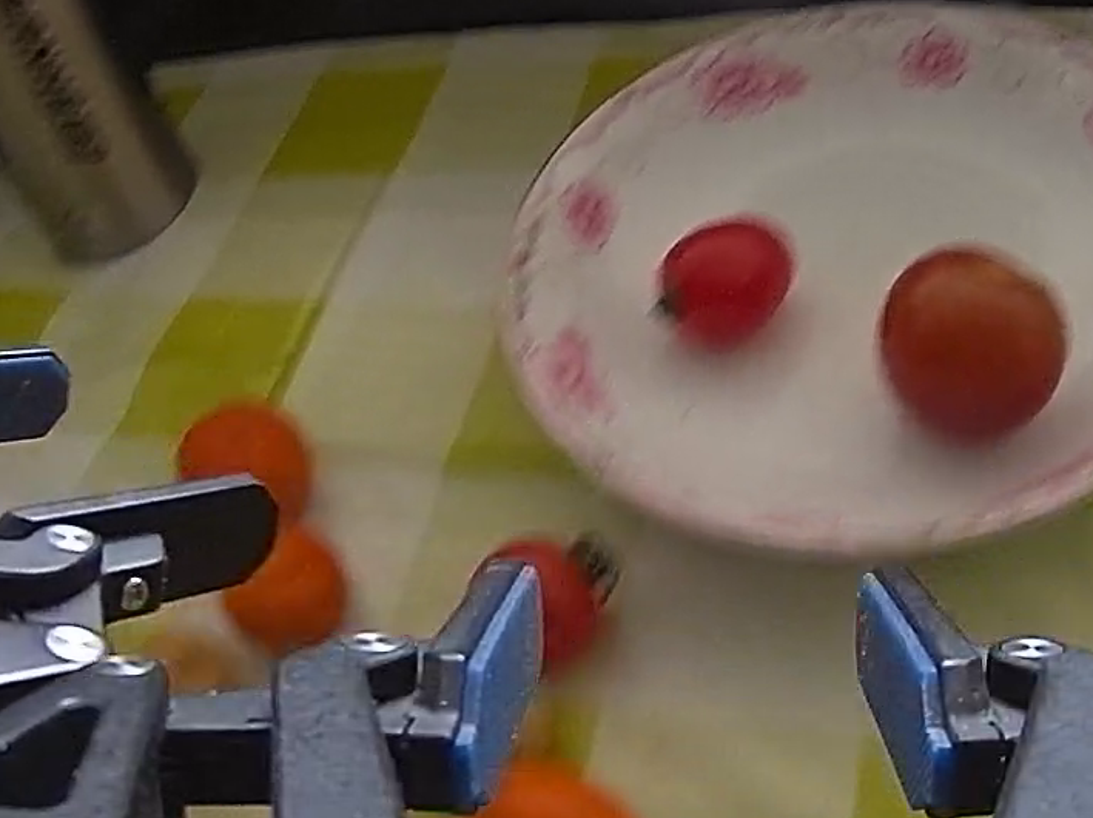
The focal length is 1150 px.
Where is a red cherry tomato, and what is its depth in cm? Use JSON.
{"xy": [723, 279], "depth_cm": 26.8}
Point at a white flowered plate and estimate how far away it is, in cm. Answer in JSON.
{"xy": [885, 134], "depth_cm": 32.2}
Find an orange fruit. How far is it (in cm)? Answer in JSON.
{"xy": [285, 606], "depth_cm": 24.0}
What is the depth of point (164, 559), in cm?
15.6
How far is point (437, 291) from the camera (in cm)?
32.5
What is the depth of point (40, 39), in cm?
30.4
